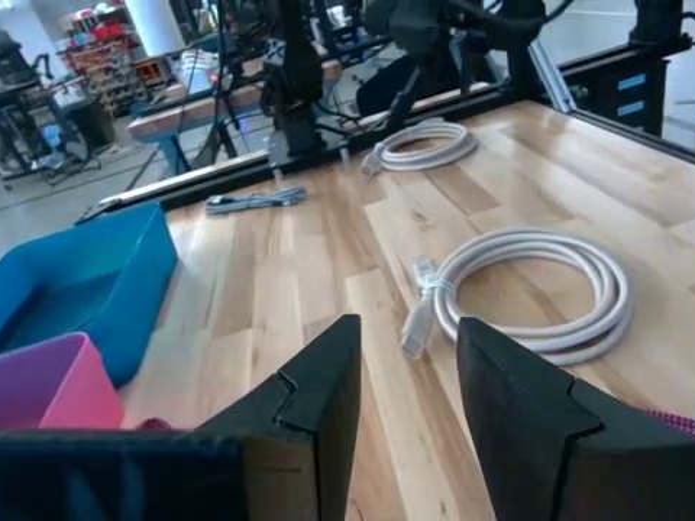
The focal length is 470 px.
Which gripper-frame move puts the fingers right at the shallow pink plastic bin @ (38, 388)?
Relative to the gripper's fingertips, the shallow pink plastic bin is positioned 0.264 m left, 0.154 m down and 0.202 m forward.

